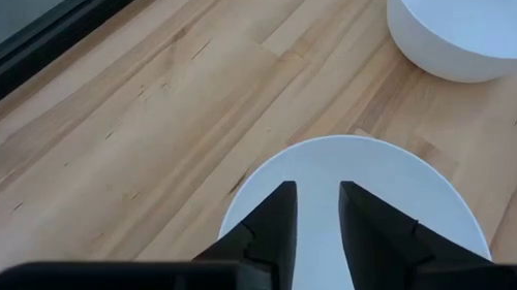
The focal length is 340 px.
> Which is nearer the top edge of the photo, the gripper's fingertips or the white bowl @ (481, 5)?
the white bowl @ (481, 5)
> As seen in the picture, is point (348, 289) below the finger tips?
yes
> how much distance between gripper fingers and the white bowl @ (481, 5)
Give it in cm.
roughly 34 centimetres
